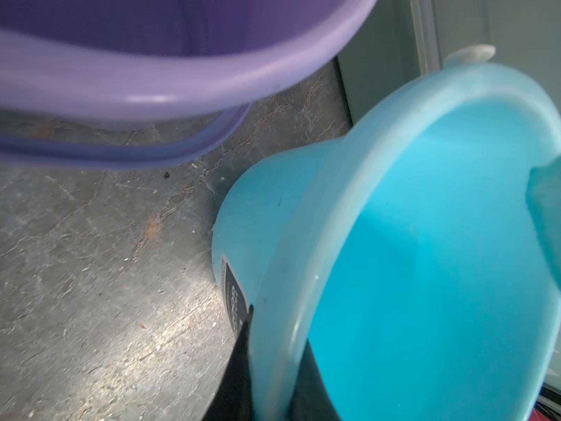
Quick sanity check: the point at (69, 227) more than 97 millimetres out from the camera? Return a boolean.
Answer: True
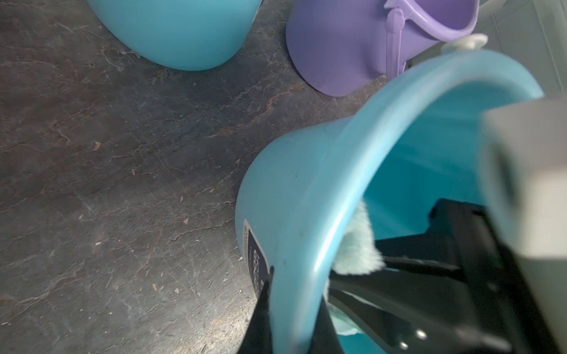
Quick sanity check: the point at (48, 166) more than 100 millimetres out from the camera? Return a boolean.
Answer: True
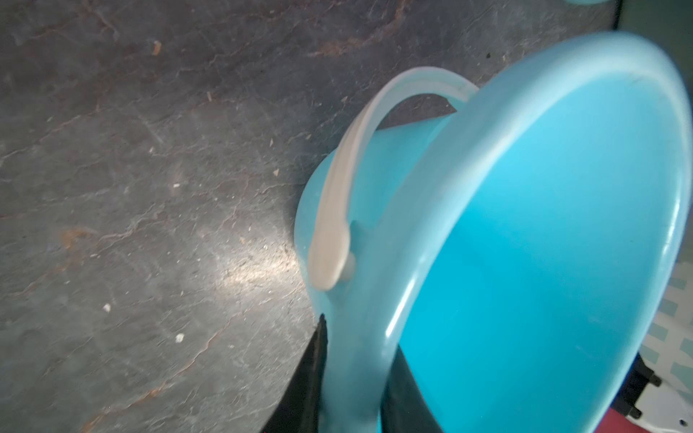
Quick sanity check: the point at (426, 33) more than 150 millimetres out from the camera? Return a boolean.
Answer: True
